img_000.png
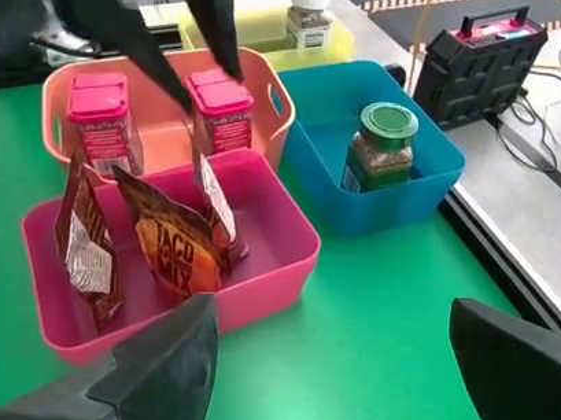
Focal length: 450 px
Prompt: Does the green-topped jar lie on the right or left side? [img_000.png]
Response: right

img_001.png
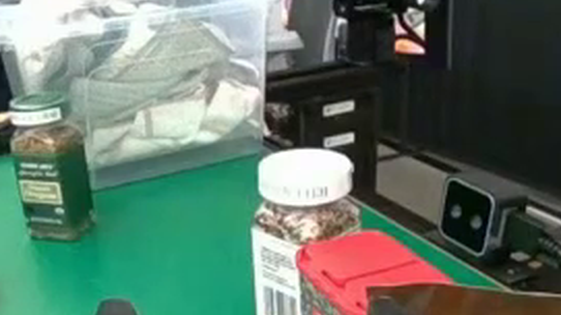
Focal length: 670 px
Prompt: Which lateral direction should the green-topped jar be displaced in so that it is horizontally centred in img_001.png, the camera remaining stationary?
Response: right

